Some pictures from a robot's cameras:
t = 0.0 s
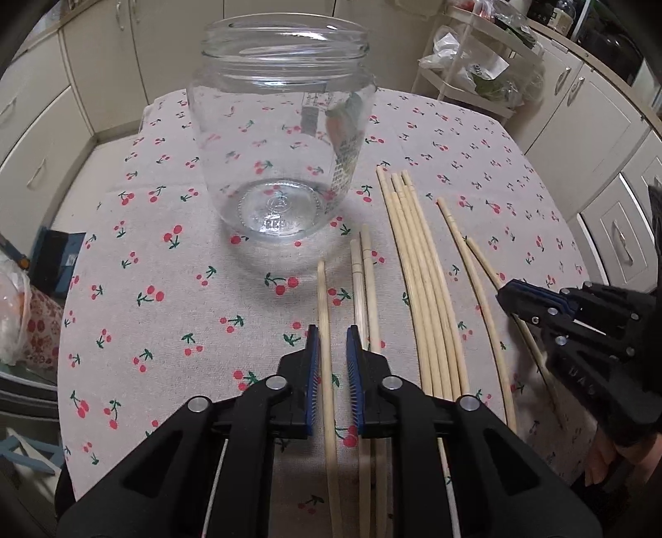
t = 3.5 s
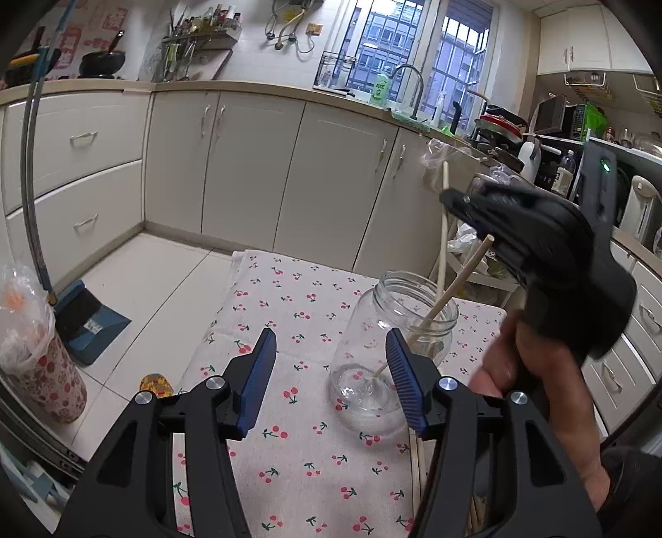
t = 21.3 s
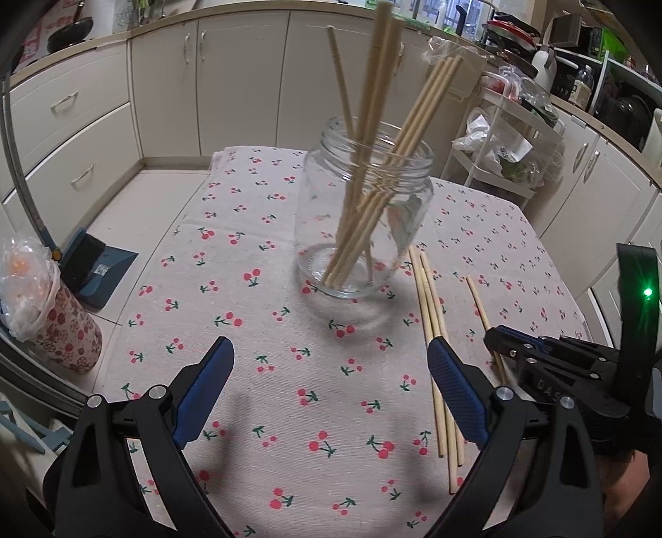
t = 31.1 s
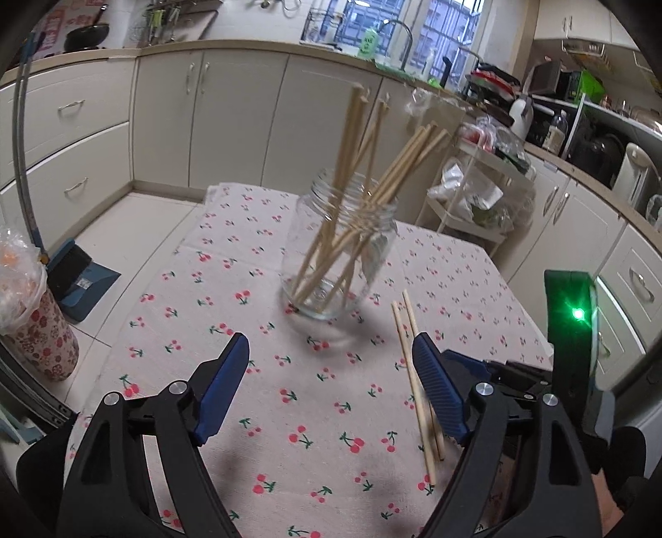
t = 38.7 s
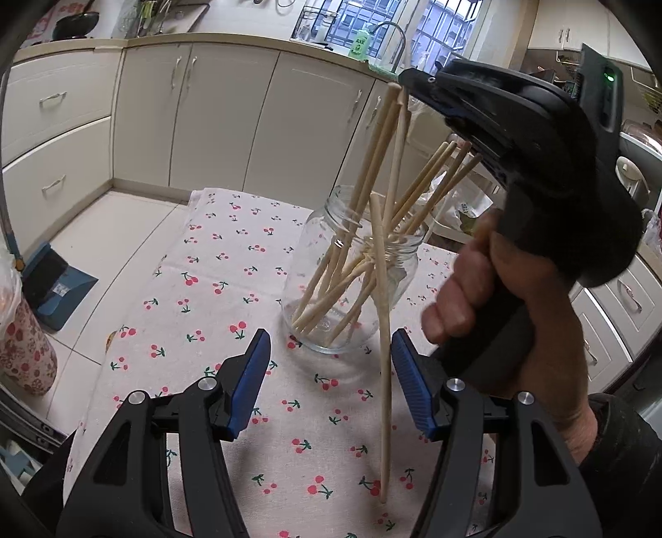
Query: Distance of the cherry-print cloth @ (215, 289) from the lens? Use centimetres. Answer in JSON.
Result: {"result_cm": 21.1}
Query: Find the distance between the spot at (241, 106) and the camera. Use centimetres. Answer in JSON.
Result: {"result_cm": 79.8}
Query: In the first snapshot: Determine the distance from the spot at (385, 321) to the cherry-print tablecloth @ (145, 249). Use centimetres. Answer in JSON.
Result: {"result_cm": 15.8}
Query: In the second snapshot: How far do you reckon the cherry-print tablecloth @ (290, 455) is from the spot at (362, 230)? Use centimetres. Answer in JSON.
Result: {"result_cm": 99.3}
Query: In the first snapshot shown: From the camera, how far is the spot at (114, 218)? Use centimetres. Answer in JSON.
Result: {"result_cm": 14.0}
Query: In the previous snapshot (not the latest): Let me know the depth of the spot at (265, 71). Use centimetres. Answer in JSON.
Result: {"result_cm": 75.3}
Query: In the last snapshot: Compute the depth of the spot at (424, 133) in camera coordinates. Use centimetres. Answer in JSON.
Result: {"result_cm": 78.5}
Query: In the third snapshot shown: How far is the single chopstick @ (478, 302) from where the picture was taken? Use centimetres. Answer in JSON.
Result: {"result_cm": 21.8}
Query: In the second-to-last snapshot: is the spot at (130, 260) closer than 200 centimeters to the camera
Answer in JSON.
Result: {"result": true}
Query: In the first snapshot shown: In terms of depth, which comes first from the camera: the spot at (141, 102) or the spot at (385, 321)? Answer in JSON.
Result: {"result": "spot at (385, 321)"}
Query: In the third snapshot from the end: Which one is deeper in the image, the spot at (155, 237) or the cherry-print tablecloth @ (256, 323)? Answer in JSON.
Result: {"result": "spot at (155, 237)"}
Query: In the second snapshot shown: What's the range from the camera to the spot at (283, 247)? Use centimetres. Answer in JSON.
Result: {"result_cm": 114.9}
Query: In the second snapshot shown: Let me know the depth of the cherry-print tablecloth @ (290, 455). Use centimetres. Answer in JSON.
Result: {"result_cm": 15.4}
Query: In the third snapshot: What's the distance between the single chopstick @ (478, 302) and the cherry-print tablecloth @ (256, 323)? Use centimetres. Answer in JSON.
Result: {"result_cm": 20.2}
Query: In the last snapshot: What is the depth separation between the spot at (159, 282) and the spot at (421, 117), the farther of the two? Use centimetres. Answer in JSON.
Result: {"result_cm": 55.0}
